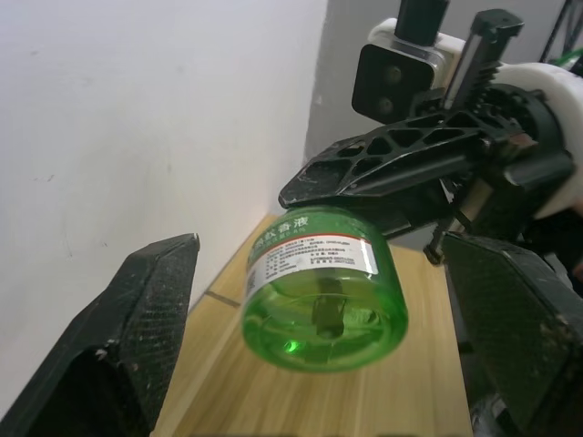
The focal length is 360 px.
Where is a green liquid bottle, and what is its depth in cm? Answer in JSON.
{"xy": [324, 309], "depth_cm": 10.0}
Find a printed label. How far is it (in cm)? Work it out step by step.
Pixel: (311, 252)
Opposite edges: (249, 271), (372, 249)
Span in the image = sqrt((372 - 249)^2 + (271 - 249)^2) = 125 px
Real span: about 3.6 cm
Depth = focal length * real span / span in the image = 360 * 3.6 / 125 = 10.4 cm
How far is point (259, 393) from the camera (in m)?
0.322
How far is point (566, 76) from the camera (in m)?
0.126
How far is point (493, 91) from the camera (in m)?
0.133
